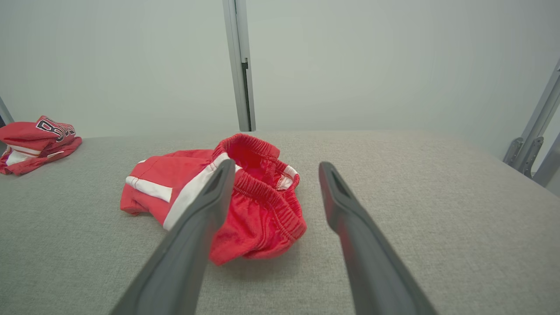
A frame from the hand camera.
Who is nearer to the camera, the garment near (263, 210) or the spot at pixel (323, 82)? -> The garment near (263, 210).
